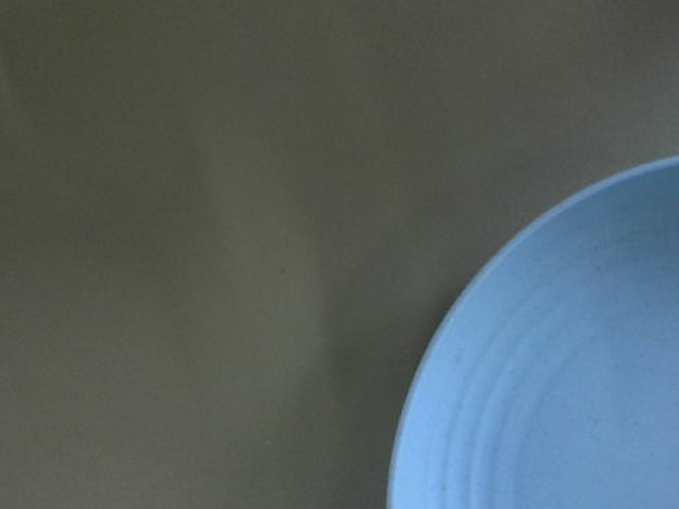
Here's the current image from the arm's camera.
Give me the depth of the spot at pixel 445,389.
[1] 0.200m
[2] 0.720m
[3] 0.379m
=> 1
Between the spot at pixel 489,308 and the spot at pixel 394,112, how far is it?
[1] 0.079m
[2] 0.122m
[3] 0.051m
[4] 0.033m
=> 1
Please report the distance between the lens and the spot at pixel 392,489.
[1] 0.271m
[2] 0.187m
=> 2
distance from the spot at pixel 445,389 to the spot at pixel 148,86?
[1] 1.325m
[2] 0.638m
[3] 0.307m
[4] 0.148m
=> 4
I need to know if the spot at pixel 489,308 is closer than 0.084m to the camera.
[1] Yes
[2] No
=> 2
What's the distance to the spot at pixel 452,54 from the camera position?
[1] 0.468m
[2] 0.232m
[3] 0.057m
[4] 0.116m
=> 2
